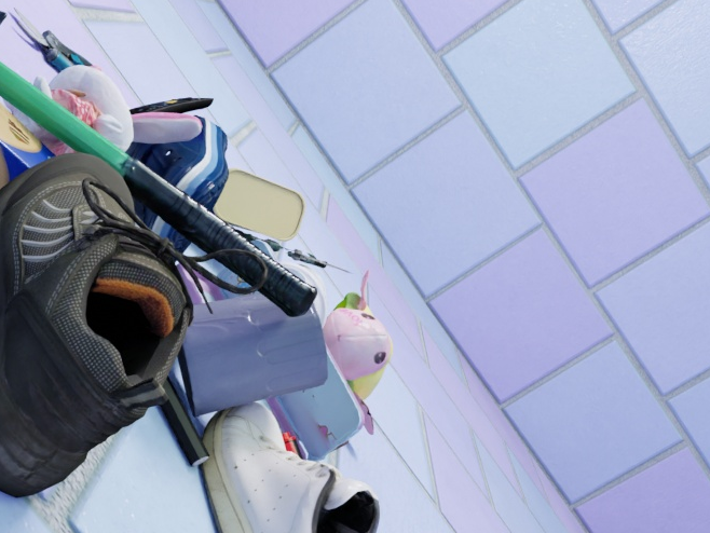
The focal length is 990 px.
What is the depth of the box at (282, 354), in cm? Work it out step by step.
Opposite edges: (309, 255), (310, 460)
Real span across the line of sight: about 18.4 cm
Span in pixels = sqrt((310 - 309)^2 + (460 - 255)^2) = 205 px
Distance = focal length * real span / span in pixels = 990 * 18.4 / 205 = 88.9 cm
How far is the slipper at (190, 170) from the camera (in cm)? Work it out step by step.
Opposite edges: (179, 113), (180, 250)
Real span across the line of sight: about 13.1 cm
Span in pixels = sqrt((180 - 179)^2 + (250 - 113)^2) = 137 px
Distance = focal length * real span / span in pixels = 990 * 13.1 / 137 = 94.7 cm
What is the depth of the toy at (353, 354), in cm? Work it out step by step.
Opposite edges: (364, 274), (372, 433)
Real span across the line of sight: about 18.4 cm
Span in pixels = sqrt((372 - 364)^2 + (433 - 274)^2) = 159 px
Distance = focal length * real span / span in pixels = 990 * 18.4 / 159 = 114.6 cm
